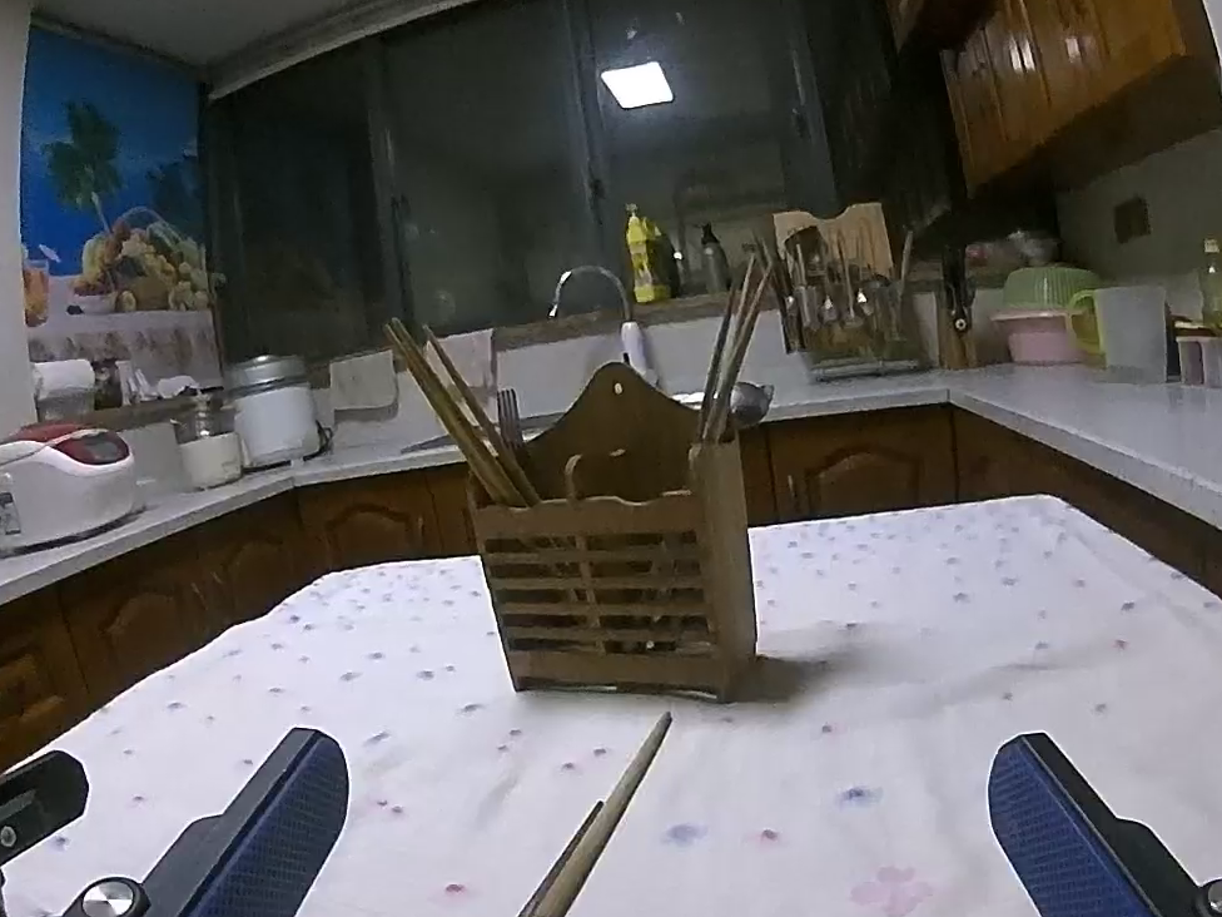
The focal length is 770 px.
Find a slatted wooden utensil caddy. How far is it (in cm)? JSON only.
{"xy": [622, 581], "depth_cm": 41.6}
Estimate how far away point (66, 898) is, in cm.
24.4
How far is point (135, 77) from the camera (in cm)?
175.0
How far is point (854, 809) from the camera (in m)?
0.290
